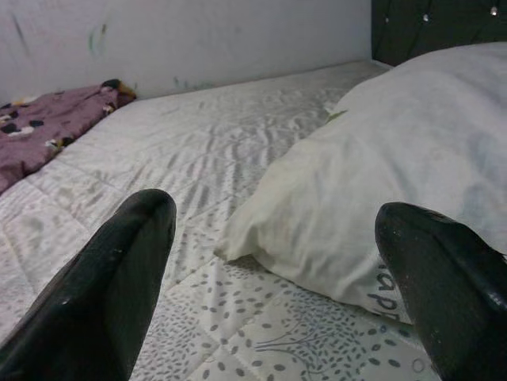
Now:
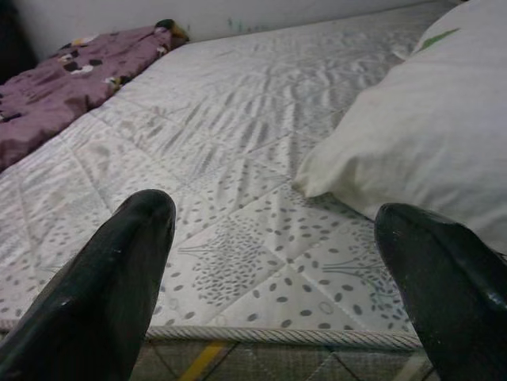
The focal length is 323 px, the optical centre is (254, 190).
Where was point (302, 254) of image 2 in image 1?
[236, 332]
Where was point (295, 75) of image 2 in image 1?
[237, 134]
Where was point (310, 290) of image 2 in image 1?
[243, 374]
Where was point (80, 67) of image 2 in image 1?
[19, 129]
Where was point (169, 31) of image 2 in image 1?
[115, 90]
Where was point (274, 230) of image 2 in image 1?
[209, 307]
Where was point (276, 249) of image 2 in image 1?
[211, 329]
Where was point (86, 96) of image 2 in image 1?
[22, 162]
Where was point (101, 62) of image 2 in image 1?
[42, 123]
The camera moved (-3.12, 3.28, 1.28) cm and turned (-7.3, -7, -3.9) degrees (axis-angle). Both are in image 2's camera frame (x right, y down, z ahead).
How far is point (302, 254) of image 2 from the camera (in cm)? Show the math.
In image 1: (236, 332)
Lens distortion: small
Corrected for the turn = (236, 332) rotated by (7.3, 7, 3.9) degrees = (268, 285)
Shift in x = 268 - 302 = -34 px
Pixels from centre = 268 - 254 = 14 px
Depth = (focal length * move right - pixels from centre * move ahead) / shift = (323 * (-3.12) - 14 * 1.28) / (-34) = (-1007.76 - 17.92) / (-34) = -1025.68 / (-34) = 30.2 cm
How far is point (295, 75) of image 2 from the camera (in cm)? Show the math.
In image 1: (237, 134)
Lens distortion: small
Corrected for the turn = (237, 134) rotated by (7.3, 7, 3.9) degrees = (282, 91)
Shift in y = 91 - 75 = 16 px
Pixels from centre = 91 - 190 = -99 px
Depth = (focal length * move down - pixels from centre * move ahead) / shift = (323 * 3.28 - (-99) * 1.28) / 16 = (1059.44 - (-126.72)) / 16 = 1186.16 / 16 = 74.1 cm
